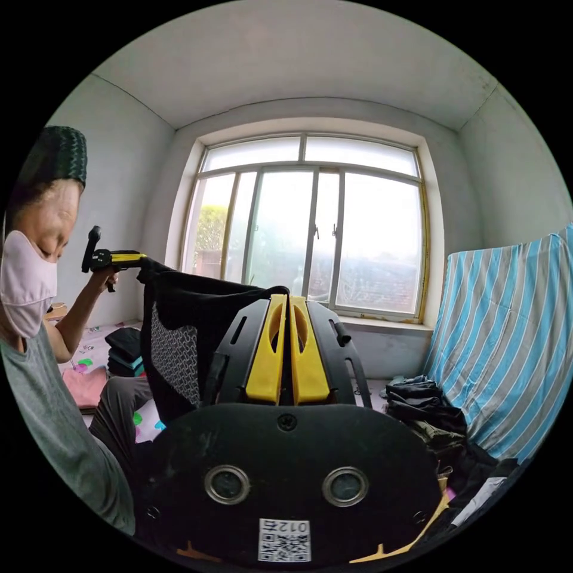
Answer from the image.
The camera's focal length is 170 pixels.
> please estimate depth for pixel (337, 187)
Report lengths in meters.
1.39 m
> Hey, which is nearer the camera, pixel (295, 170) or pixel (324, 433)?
Pixel (324, 433)
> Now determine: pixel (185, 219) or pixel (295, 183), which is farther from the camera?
Pixel (185, 219)
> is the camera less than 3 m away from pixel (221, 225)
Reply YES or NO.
YES
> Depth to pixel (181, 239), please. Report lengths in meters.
1.73 m
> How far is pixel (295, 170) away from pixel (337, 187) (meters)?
0.47 m
